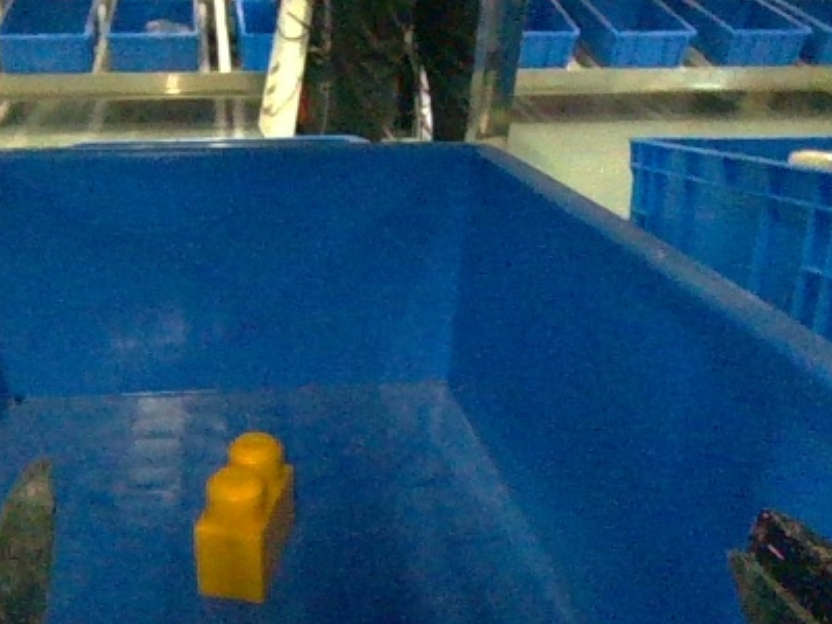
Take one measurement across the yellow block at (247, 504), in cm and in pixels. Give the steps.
Real span ≈ 8.0 cm
Endpoints: (222, 598), (267, 434)
Apparent span = √((267 − 222)² + (598 − 434)²) = 170 px
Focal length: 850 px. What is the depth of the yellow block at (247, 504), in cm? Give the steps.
Distance from the camera = focal length × real span ÷ apparent span = 850 × 8.0 ÷ 170 = 40.0 cm
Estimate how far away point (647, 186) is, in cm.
94.7
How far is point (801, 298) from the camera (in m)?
0.681
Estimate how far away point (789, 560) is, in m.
0.091
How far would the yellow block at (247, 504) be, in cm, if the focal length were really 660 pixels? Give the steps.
Distance from the camera = focal length × real span ÷ apparent span = 660 × 8.0 ÷ 170 = 31.1 cm
